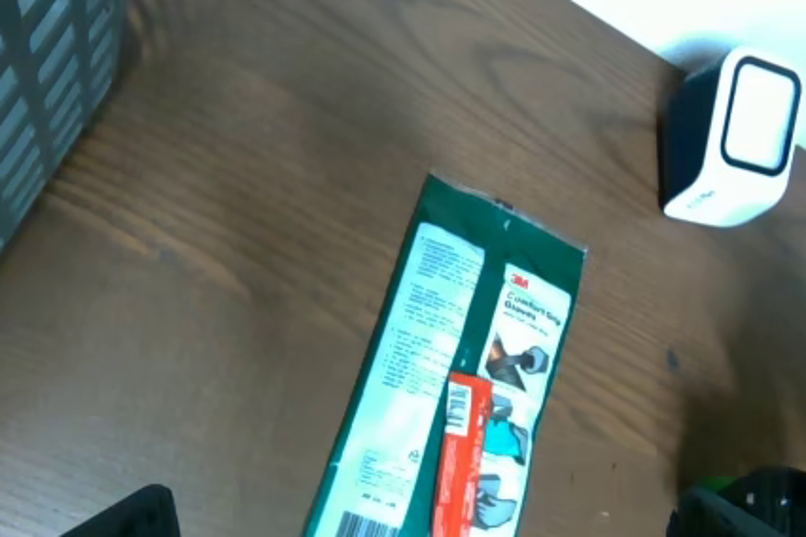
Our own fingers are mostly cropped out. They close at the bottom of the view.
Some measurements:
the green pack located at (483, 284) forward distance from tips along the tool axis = 32.3 cm.
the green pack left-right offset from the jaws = 4.5 cm to the right.
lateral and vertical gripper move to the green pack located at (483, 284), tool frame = 4.5 cm to the right, 10.7 cm down.
